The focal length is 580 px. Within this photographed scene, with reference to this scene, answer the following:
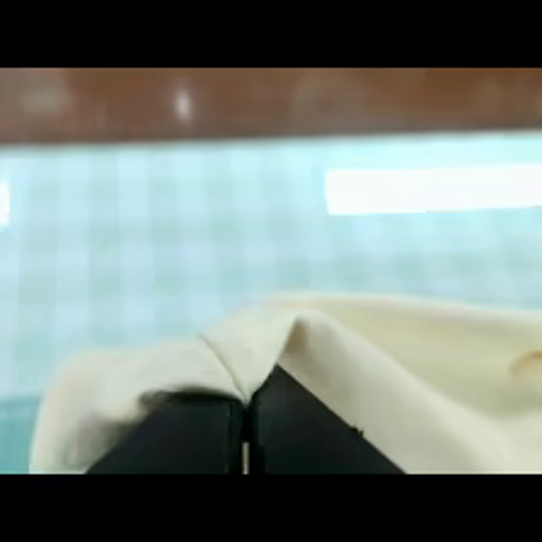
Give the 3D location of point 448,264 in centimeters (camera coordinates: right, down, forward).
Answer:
(25.3, -2.0, 74.9)

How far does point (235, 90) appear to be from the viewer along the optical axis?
33.36 inches

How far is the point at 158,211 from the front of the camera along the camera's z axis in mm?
746

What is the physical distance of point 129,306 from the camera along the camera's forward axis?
680 mm

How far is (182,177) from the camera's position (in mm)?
765

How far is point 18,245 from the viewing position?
2.273 feet

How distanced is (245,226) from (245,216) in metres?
0.01

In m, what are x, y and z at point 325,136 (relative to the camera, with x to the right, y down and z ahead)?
(0.103, -0.203, 0.822)

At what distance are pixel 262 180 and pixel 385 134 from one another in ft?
0.66

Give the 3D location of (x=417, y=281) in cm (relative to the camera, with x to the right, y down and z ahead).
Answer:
(20.7, 0.2, 73.2)

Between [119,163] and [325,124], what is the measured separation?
29.5 cm

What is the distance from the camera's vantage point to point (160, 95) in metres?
0.83

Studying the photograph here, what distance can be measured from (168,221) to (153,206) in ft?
0.09

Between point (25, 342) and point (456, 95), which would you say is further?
point (456, 95)

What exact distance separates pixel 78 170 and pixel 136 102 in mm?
140

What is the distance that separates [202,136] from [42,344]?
0.35m

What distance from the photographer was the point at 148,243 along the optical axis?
2.376 feet

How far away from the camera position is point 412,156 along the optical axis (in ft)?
2.69

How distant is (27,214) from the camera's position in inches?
28.18
